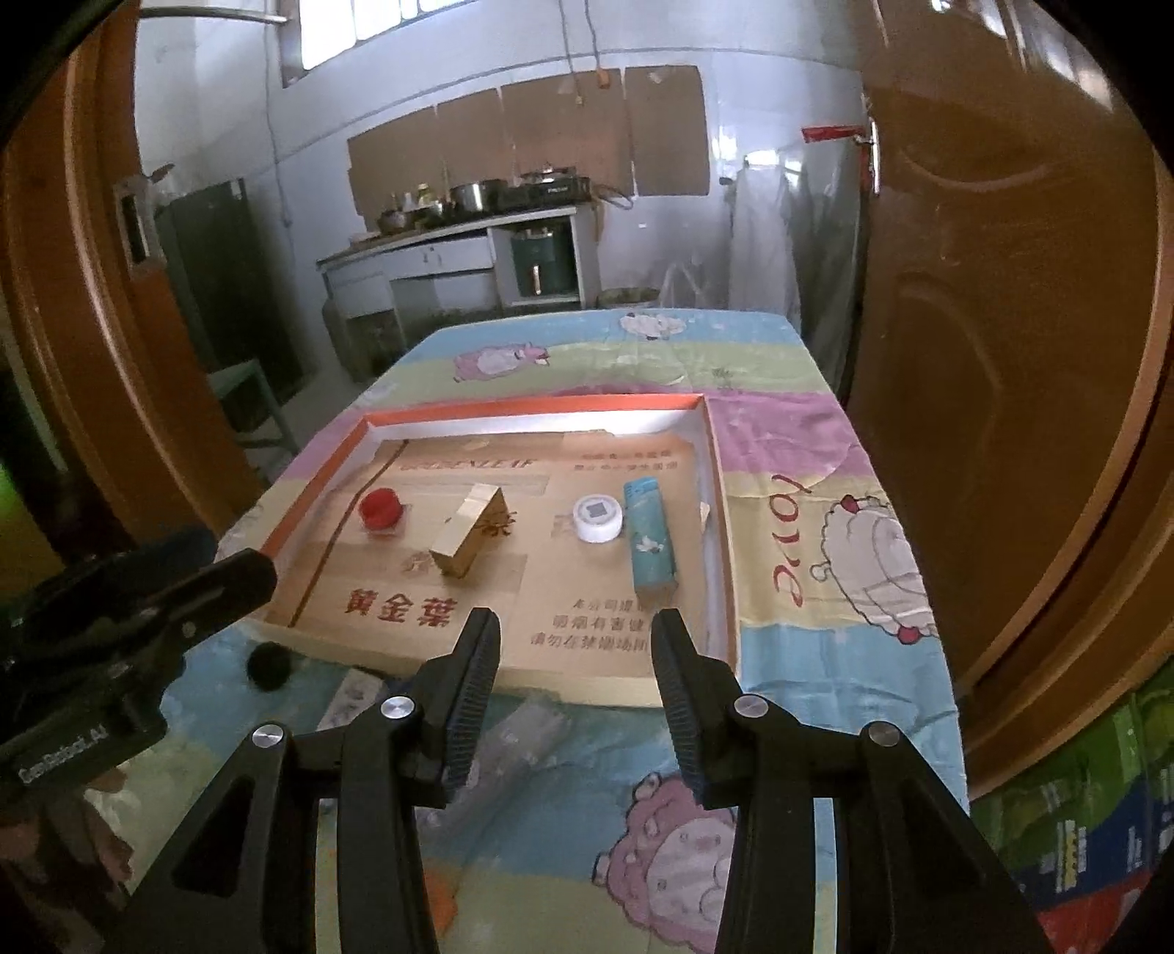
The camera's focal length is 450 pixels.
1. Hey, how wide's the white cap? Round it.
About 0.03 metres, judging by the image.
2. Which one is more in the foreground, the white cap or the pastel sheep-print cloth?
the pastel sheep-print cloth
